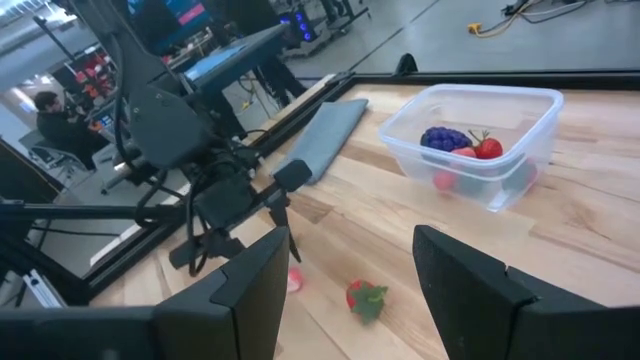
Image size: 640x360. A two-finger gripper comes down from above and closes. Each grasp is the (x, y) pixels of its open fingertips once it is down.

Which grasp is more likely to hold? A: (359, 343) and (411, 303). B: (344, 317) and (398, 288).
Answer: B

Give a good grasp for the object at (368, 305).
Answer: [[346, 321], [395, 285]]

